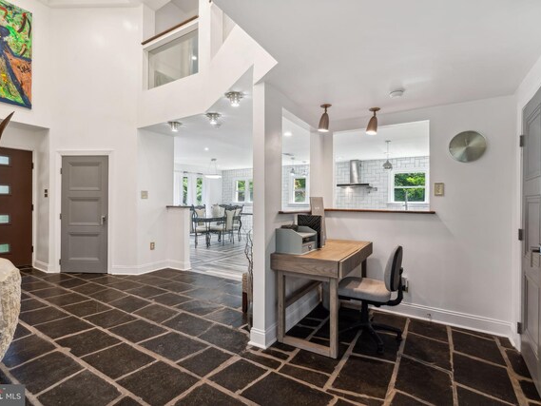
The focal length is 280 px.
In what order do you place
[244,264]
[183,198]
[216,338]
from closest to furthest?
[216,338]
[244,264]
[183,198]

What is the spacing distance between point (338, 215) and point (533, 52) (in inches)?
81.6

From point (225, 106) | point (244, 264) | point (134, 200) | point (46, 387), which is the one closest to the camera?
point (46, 387)

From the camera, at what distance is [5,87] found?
12.6 feet

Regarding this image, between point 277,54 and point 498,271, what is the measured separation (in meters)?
2.71

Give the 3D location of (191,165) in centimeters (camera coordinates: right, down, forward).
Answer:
(-276, -129, 978)

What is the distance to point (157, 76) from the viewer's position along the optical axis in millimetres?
4458

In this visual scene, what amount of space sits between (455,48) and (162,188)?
4250 millimetres

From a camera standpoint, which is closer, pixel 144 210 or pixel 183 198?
pixel 144 210

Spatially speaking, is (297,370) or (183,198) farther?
(183,198)

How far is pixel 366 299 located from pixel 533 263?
1150mm

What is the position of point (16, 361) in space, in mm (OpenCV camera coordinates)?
(-1842, 1151, 2005)

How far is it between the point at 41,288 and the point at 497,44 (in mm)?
5178

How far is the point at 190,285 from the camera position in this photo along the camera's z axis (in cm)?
386

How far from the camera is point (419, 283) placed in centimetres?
296

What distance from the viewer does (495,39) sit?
1.73 m

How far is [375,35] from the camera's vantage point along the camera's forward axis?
171cm

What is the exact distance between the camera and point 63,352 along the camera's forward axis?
2146 mm

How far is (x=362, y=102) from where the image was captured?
2806 mm

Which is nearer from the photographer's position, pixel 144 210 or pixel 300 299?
pixel 300 299

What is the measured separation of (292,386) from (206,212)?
907cm

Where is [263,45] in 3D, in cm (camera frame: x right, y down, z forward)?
(-5, -103, 185)

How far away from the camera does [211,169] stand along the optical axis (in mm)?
8138
